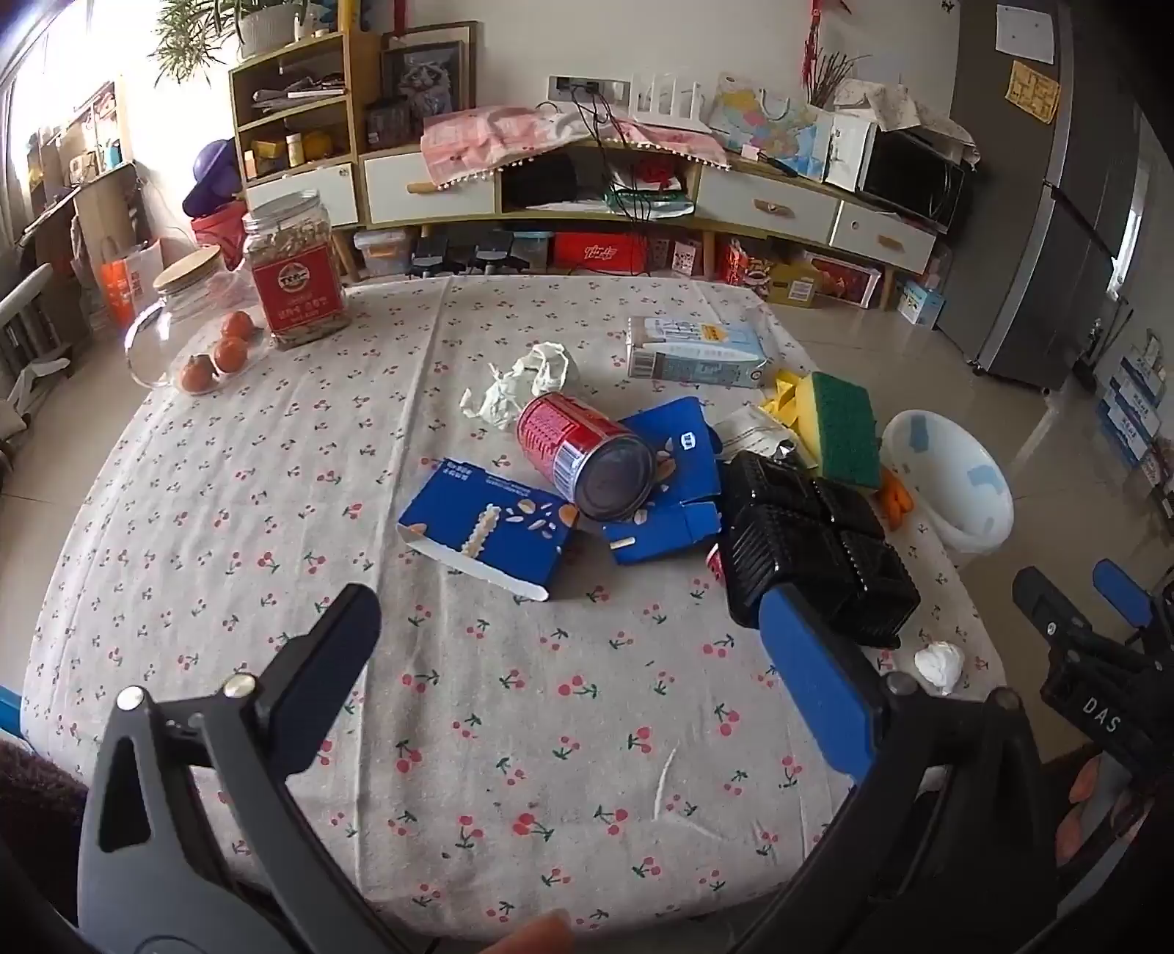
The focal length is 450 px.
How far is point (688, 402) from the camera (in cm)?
28.7
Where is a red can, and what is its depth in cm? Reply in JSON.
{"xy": [588, 455], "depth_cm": 22.2}
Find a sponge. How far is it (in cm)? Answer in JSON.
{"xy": [837, 425], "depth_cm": 28.0}
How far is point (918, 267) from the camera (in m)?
1.151
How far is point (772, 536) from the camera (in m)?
0.185
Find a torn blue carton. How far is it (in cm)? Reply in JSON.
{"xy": [491, 528], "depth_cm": 24.2}
